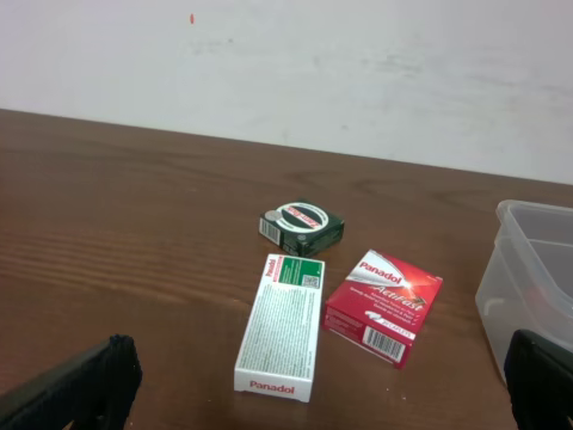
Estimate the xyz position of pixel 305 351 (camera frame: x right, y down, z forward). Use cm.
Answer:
(1.3, 9.2, 26.0)

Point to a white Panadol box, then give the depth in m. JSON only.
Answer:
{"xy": [283, 325], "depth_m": 0.278}

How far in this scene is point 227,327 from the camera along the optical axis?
30.3cm

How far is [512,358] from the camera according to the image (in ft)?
0.29

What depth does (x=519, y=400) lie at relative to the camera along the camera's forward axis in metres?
0.09

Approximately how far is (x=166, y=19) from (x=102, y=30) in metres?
0.10

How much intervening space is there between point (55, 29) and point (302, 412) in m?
0.60

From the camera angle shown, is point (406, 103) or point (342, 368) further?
point (406, 103)

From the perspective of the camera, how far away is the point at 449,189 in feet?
1.75

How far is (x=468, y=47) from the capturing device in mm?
501

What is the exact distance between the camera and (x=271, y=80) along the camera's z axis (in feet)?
1.83

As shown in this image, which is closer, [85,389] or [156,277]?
[85,389]

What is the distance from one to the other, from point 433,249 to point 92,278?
0.33m

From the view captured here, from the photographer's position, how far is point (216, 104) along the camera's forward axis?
23.12 inches

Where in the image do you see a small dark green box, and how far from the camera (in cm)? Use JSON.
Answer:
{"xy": [305, 223], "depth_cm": 38.7}

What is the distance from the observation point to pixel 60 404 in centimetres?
7.0

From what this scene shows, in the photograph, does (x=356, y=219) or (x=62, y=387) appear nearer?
(x=62, y=387)

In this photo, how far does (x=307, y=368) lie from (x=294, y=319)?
0.136ft

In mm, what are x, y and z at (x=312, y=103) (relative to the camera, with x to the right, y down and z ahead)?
(39, -164, 568)

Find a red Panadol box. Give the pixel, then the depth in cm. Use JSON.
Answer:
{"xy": [382, 306], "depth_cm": 29.4}
